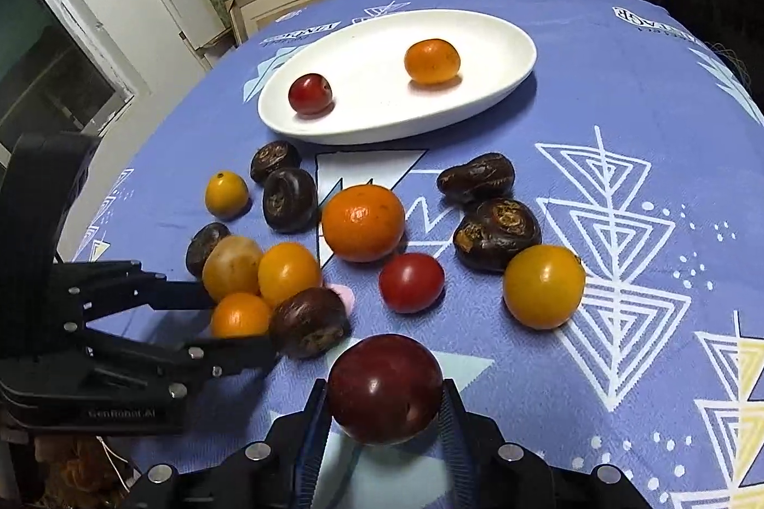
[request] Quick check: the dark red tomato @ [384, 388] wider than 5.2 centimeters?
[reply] No
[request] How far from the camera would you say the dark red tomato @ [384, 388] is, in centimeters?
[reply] About 10.2 centimeters from the camera.
